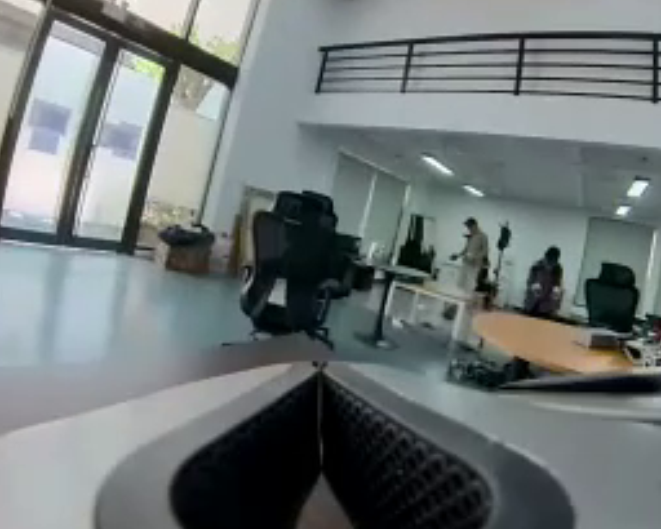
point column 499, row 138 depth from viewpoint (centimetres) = 431.5
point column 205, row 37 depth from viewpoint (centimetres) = 443.3
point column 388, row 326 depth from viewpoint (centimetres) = 461.5
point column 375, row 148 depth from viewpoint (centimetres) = 682.2
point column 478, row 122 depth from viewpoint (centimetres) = 432.6
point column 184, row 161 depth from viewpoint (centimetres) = 482.6
